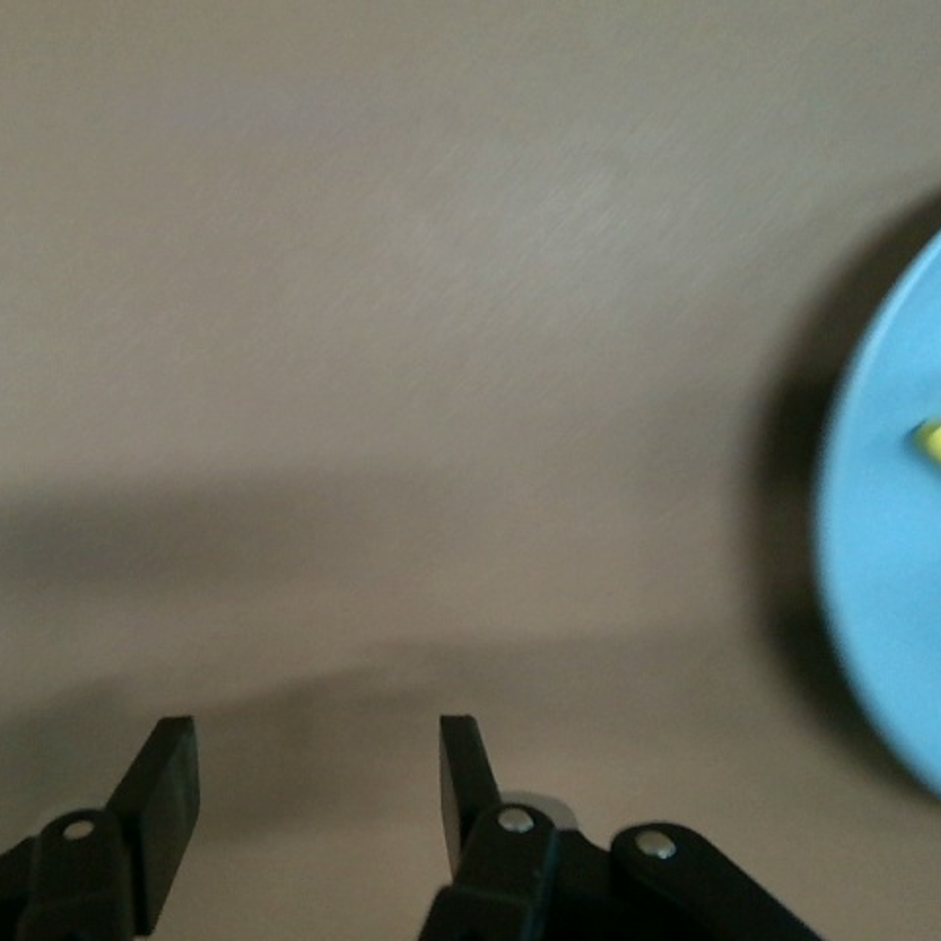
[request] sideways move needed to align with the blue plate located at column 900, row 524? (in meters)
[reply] right 0.161
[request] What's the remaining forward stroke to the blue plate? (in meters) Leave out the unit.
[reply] 0.050
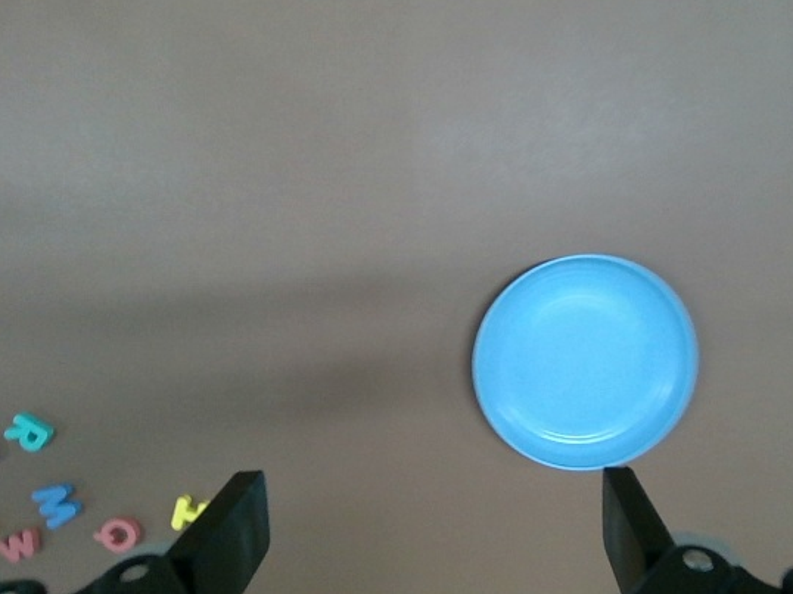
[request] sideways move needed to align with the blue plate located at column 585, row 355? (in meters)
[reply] right 0.117
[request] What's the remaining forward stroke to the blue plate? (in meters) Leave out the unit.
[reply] 0.354
